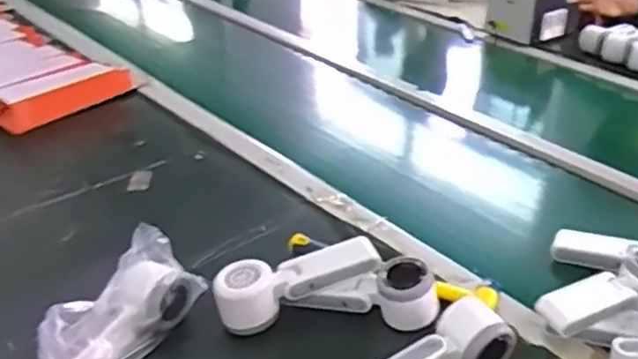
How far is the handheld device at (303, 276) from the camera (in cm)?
70.2
